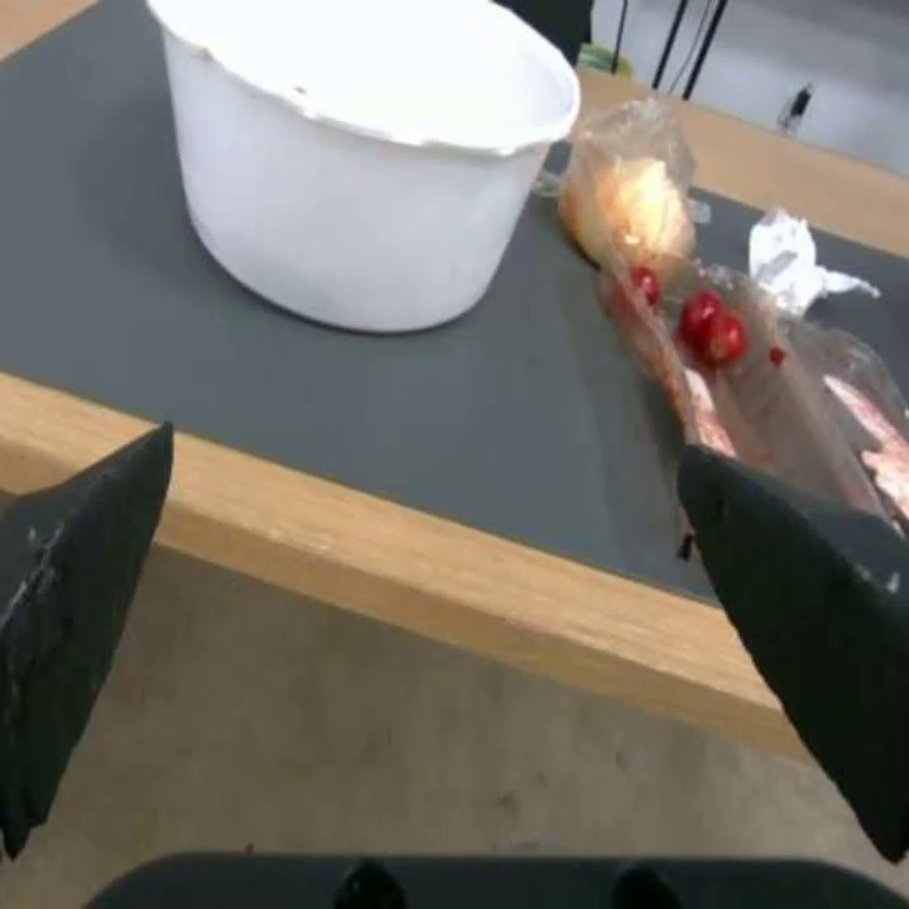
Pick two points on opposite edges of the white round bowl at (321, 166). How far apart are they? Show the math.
Physical size ≈ 17.4 cm
Endpoints: (181, 166), (539, 166)
Apparent size = 539 - 181 = 358 px
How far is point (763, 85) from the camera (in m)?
2.62
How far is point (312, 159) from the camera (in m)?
0.25
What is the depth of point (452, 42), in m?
0.40
